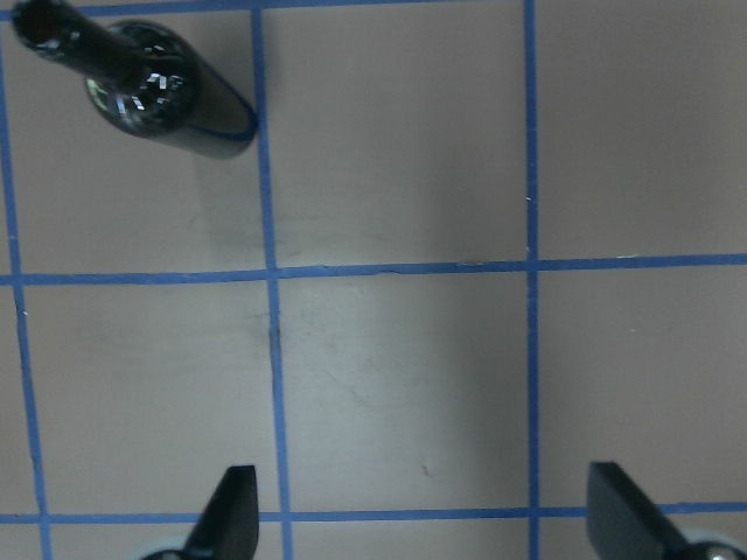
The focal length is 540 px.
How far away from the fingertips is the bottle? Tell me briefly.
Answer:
About 27.4 cm.
